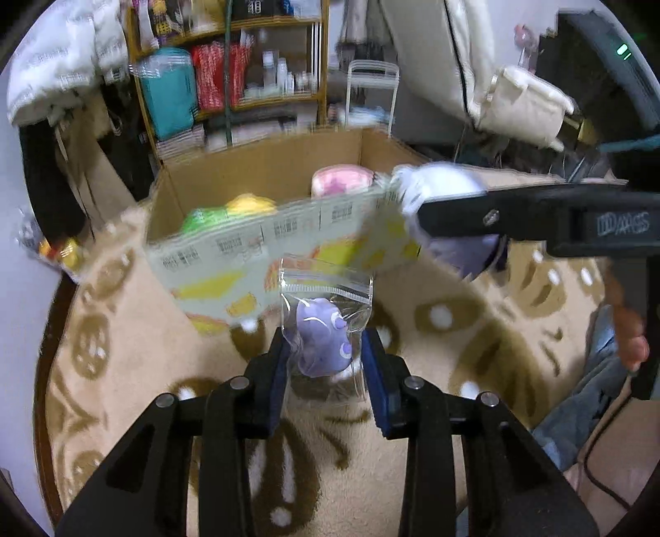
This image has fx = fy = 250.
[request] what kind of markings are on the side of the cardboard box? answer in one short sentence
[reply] it has barcodes and yellow and orange shapes printed on a pale background.
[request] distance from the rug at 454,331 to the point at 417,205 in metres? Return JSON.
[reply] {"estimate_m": 0.181}
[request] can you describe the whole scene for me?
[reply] black gripper jaws with blue tips are at a small clear bag with a purple item inside, in front of an open cardboard box holding a few colourful things. the box sits on a beige and brown patterned fabric, and another black device and part of a person's hand are on the right. shelves full of stuff and some hanging bags and clothes are in the background.
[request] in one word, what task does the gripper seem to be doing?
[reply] packing
